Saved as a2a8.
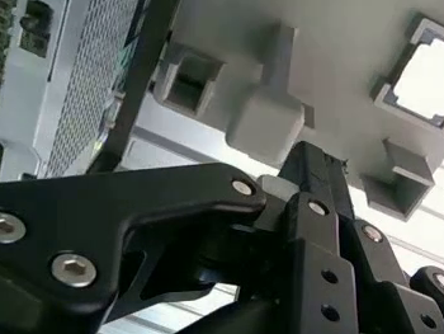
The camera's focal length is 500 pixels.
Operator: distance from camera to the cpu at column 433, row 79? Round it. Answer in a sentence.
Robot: The estimated depth of the cpu at column 433, row 79 from the camera is 32 cm.
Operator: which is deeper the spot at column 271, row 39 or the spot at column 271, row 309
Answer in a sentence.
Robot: Looking at the spot at column 271, row 39 and the spot at column 271, row 309, the one further back is the spot at column 271, row 39.
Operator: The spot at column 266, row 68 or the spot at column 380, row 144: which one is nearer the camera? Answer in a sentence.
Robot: Between the spot at column 266, row 68 and the spot at column 380, row 144, the one that comes first in depth is the spot at column 266, row 68.
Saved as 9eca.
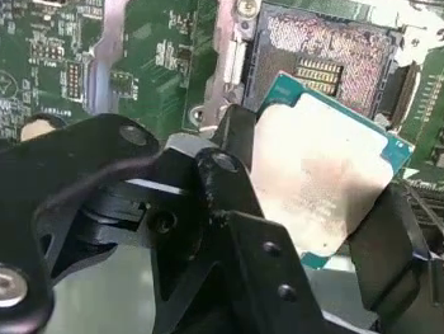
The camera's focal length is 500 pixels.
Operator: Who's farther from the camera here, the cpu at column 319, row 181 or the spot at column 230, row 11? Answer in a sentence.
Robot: Of the cpu at column 319, row 181 and the spot at column 230, row 11, the one farther from the camera is the spot at column 230, row 11.
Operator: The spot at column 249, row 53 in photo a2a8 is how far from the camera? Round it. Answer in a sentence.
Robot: The camera sees the spot at column 249, row 53 in photo a2a8 at a depth of 35 cm.
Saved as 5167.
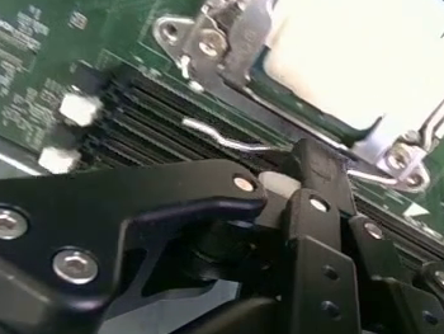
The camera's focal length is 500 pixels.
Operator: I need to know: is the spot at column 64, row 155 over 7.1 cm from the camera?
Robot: yes
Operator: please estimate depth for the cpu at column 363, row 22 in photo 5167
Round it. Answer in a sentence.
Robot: The camera depth at the cpu at column 363, row 22 in photo 5167 is 14 cm.
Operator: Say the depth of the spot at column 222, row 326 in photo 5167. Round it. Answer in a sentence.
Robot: The camera depth at the spot at column 222, row 326 in photo 5167 is 8 cm.
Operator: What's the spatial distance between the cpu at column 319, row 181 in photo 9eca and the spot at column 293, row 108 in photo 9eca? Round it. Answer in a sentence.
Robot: The Euclidean distance from the cpu at column 319, row 181 in photo 9eca to the spot at column 293, row 108 in photo 9eca measures 2 cm.
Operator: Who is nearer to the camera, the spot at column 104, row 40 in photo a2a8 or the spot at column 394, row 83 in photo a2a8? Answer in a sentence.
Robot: Of the spot at column 104, row 40 in photo a2a8 and the spot at column 394, row 83 in photo a2a8, the one in front from the camera's view is the spot at column 104, row 40 in photo a2a8.
